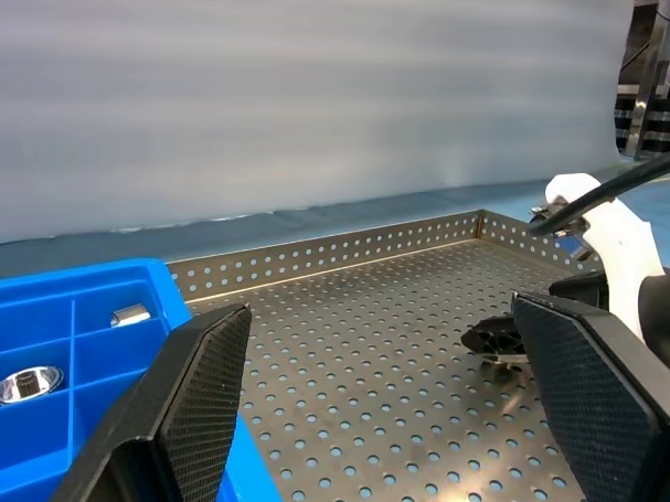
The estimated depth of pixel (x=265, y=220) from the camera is 26 in.
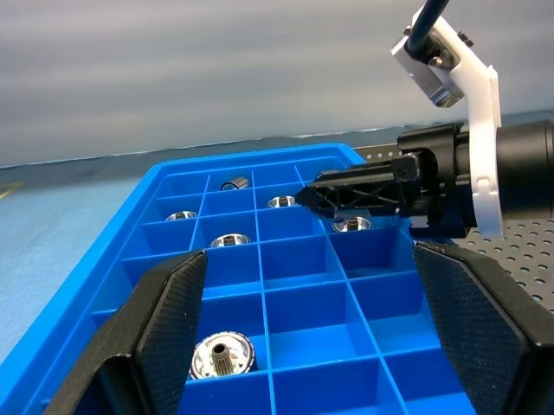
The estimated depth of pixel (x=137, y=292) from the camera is 3 in.
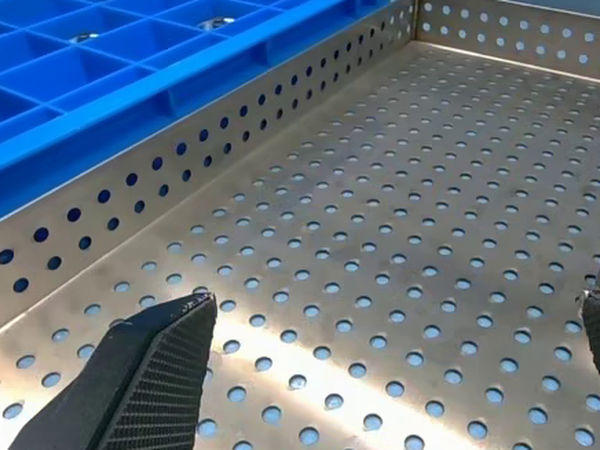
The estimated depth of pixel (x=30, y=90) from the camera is 13 in.
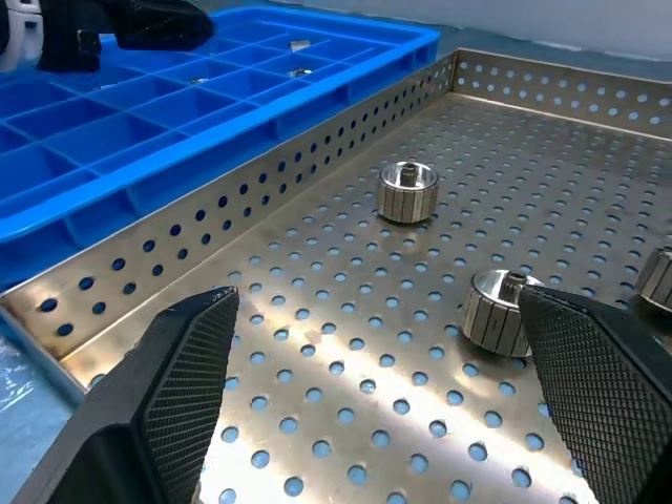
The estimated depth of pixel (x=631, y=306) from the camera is 8 in.
